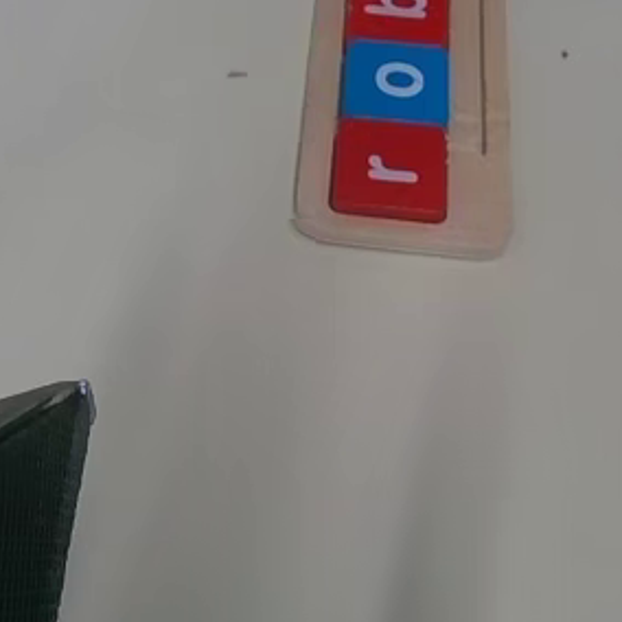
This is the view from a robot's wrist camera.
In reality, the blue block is 0.03 metres wide.
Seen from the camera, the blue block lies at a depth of 0.25 metres.
